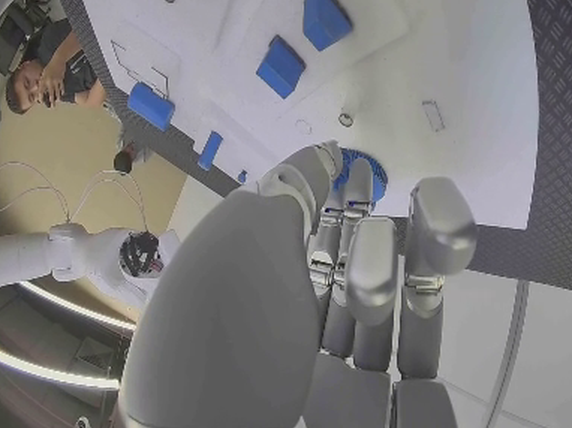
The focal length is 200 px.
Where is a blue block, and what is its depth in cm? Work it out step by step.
Position in the image: (280, 66)
Endpoints: (267, 54), (297, 82)
Span in the image = sqrt((297 - 267)^2 + (82 - 54)^2) = 41 px
True span ≈ 2.0 cm
Depth = focal length * true span / span in the image = 200 * 2.0 / 41 = 9.8 cm
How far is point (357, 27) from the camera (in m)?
0.072
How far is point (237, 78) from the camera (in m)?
0.143
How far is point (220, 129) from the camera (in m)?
0.213
